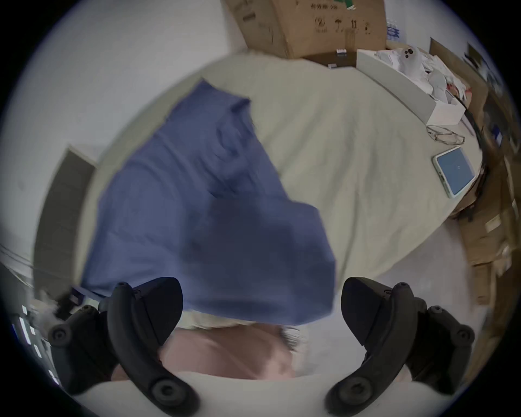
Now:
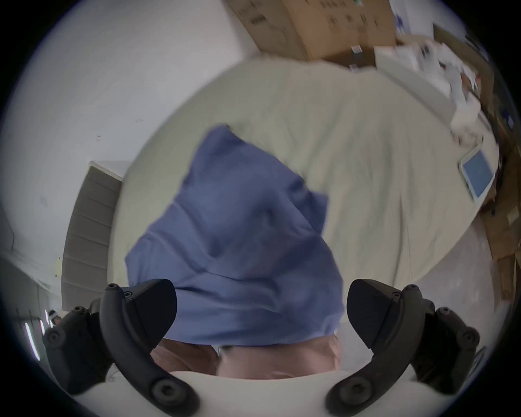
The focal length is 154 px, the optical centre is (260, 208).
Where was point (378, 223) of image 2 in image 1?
[329, 209]
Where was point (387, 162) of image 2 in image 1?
[347, 146]
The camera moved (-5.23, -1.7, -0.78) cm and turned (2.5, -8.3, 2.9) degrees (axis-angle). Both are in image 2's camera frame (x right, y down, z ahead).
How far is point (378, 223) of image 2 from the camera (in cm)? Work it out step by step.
Match in image 1: (329, 209)
Lens distortion: too large to triangulate
Depth by eye ≈ 17.1 cm
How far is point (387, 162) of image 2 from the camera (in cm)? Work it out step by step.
Match in image 1: (347, 146)
Lens distortion: too large to triangulate
Depth by eye ≈ 18.3 cm
